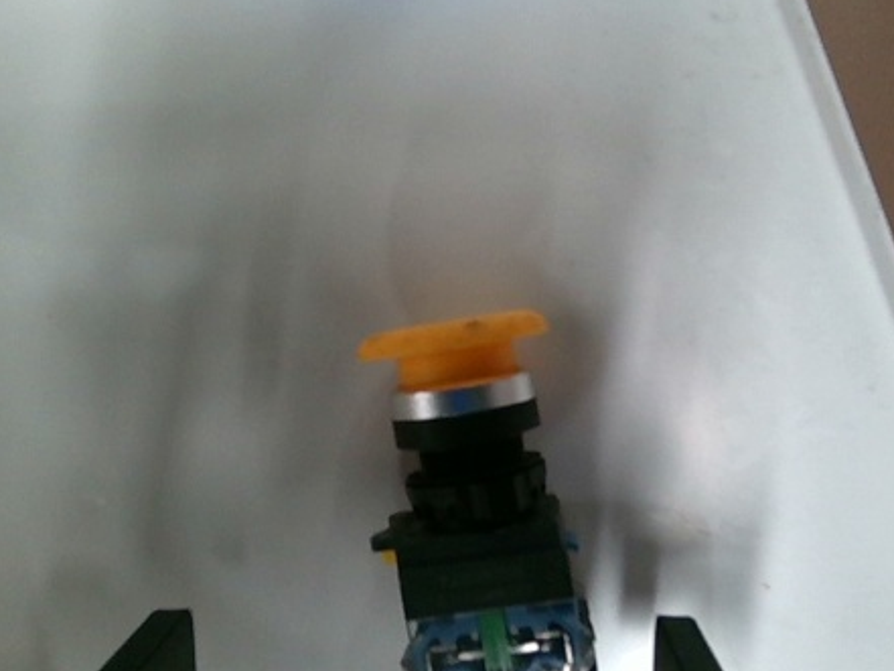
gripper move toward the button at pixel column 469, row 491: 8 mm to the right, 35 mm up and 13 mm back
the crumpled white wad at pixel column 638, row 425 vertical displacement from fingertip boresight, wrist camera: no crumpled white wad in this image
